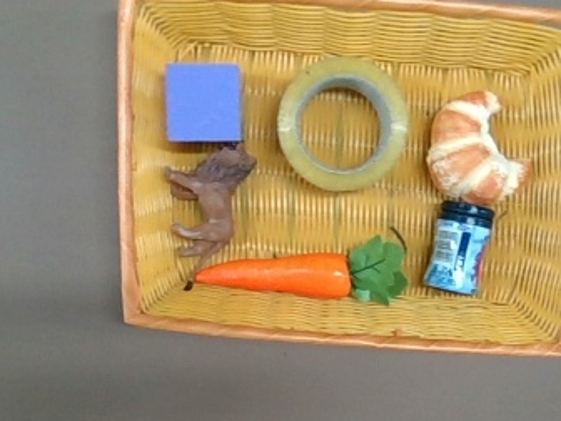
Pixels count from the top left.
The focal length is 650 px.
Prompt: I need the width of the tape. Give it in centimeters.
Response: 11.0 cm

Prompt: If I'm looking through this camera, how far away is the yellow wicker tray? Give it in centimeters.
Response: Somewhere near 56.1 cm.

